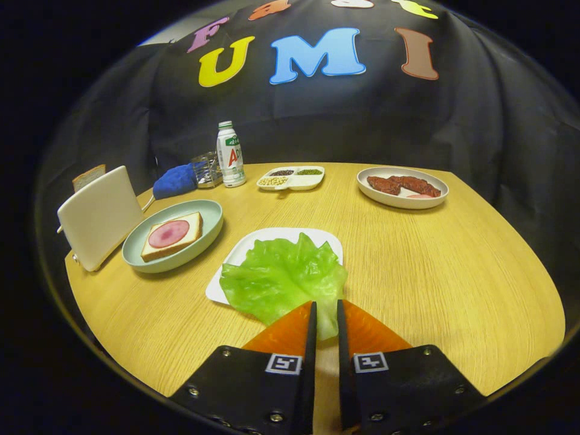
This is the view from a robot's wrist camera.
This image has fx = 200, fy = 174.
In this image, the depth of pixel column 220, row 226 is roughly 31.2 centimetres.
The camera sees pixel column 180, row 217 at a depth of 36.1 centimetres.
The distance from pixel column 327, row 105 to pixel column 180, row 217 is 58.3 centimetres.
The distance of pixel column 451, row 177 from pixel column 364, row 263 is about 51.5 centimetres.
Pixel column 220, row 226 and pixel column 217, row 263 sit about 7.7 centimetres from each other.
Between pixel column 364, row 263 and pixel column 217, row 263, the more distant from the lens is pixel column 217, row 263.
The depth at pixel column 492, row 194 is 41.4 centimetres.
